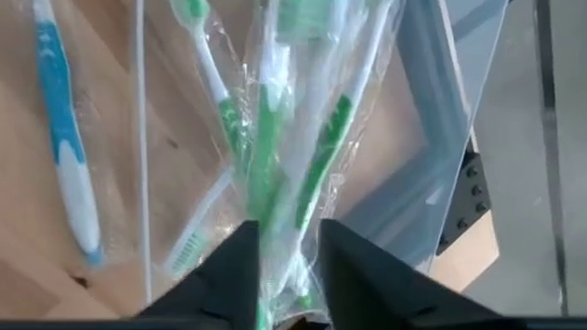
How far in front of the tool tip does the green-bristled toothbrush @ [189, 3] sit along the gripper's axis, ignoring sideways offset? Tell me briefly.
Around 7.6 centimeters forward.
what's the side-to-side gap from the fingers to the green-bristled toothbrush @ [189, 3]
Tell me briefly.
Something like 3.8 centimeters to the left.
What's the fingertip-to-target distance if the target is the blue toothbrush @ [73, 171]? Tell me briefly.
11.4 centimeters from the fingertips.
